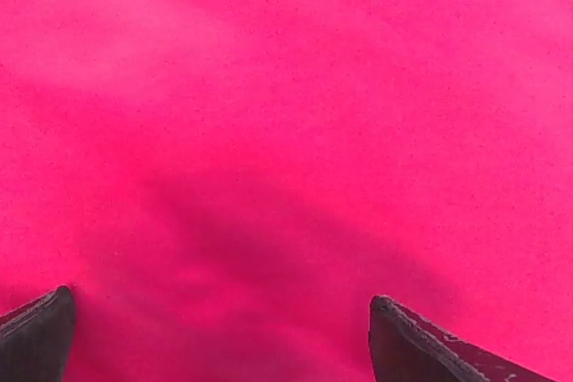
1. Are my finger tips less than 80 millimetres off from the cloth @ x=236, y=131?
Yep.
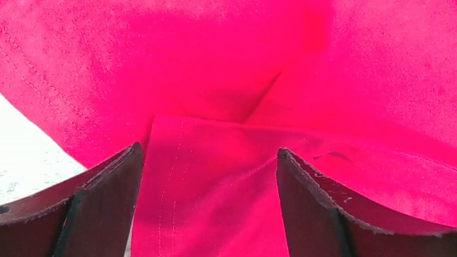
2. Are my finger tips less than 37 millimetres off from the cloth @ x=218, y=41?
Nope.
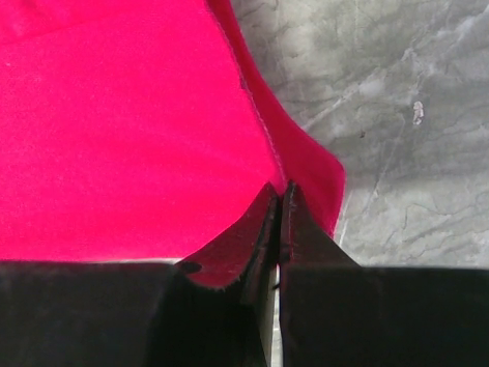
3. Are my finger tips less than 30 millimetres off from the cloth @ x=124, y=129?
Nope.
